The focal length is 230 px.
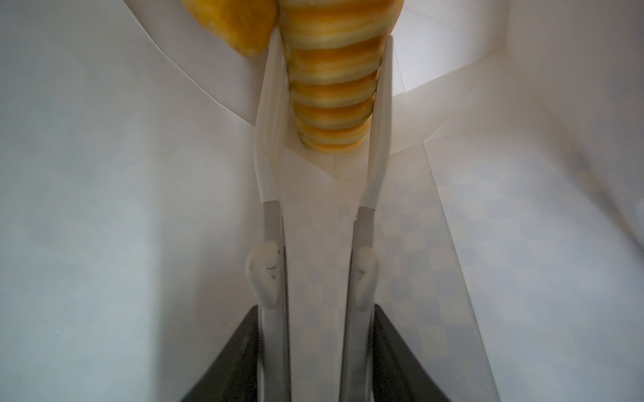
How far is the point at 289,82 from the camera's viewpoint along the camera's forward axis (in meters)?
0.128

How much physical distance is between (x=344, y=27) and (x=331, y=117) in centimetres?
4.7

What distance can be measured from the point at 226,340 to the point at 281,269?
129mm

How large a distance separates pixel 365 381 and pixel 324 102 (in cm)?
12.4

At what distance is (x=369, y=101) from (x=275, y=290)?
11.1cm

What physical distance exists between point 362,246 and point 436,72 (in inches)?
6.52

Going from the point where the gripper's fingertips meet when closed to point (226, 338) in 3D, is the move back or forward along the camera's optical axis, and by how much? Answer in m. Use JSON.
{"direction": "forward", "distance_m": 0.071}

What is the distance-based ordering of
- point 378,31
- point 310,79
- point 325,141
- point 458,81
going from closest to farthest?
point 378,31 → point 310,79 → point 325,141 → point 458,81

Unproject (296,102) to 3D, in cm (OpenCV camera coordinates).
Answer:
(-1.2, -5.2, 13.8)

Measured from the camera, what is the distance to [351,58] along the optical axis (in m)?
0.113

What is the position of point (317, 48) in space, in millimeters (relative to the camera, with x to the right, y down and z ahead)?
(1, -66, 110)

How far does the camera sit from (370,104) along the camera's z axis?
137 millimetres

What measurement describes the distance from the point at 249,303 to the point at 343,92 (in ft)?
0.525

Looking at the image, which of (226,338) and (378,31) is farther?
(226,338)

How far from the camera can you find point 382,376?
2.99 inches

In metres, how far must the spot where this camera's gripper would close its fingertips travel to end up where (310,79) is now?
0.113

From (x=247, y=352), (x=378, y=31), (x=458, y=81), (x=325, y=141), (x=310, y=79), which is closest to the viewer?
(x=247, y=352)

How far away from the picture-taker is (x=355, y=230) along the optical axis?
8.9 cm

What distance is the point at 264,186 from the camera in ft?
0.308

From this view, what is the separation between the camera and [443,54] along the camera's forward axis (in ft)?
0.552

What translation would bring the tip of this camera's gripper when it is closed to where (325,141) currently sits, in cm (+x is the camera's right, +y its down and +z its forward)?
(0.7, -8.4, 6.1)

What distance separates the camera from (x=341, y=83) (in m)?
0.125

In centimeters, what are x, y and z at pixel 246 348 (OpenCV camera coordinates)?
(-2.3, 4.7, 7.2)

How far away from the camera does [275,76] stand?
11.1 centimetres

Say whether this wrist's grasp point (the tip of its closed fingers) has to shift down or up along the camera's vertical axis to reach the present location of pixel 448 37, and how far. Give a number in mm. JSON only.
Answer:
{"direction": "up", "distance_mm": 153}

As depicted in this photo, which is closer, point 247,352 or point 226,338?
point 247,352

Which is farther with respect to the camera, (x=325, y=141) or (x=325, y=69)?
(x=325, y=141)
